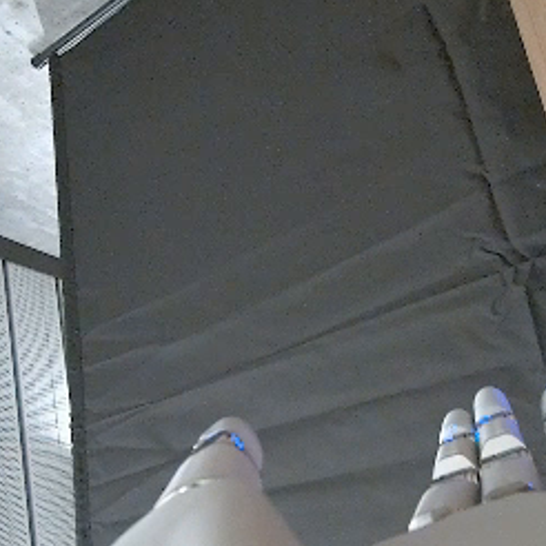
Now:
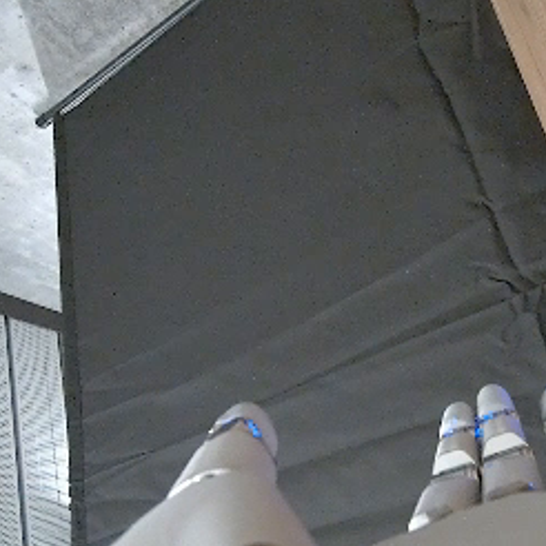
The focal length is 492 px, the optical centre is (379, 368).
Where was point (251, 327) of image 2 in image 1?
[249, 286]
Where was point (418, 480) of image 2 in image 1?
[408, 446]
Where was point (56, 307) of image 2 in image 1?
[54, 252]
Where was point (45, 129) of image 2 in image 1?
[41, 70]
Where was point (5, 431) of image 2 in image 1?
[5, 375]
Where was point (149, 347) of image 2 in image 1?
[148, 301]
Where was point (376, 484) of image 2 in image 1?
[365, 444]
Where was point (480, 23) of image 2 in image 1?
out of view
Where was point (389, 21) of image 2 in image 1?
out of view
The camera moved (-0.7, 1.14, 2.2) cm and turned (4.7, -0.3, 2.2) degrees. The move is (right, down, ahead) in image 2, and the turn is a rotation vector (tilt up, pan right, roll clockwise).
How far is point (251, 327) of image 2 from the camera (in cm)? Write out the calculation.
Match in image 1: (249, 286)
Lens distortion: small, but non-square pixels can throw off triangulation
Estimated depth: about 75.9 cm
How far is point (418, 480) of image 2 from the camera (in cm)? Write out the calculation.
Match in image 1: (408, 446)
Lens distortion: small, but non-square pixels can throw off triangulation
Estimated depth: about 62.3 cm
